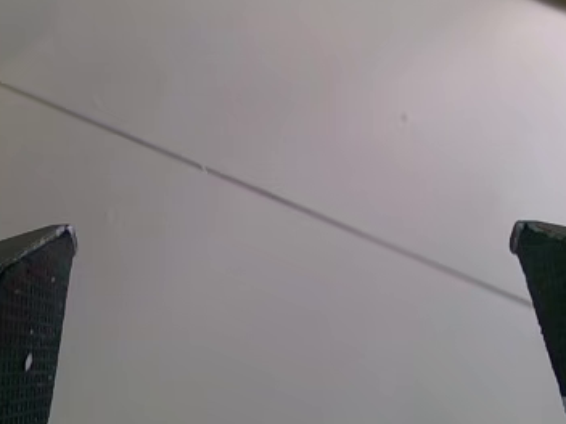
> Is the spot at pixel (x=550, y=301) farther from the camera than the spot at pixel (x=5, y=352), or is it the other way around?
spot at pixel (x=550, y=301)
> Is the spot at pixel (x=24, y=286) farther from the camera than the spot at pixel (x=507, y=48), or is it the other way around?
spot at pixel (x=507, y=48)
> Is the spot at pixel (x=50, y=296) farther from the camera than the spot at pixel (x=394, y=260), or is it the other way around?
spot at pixel (x=394, y=260)
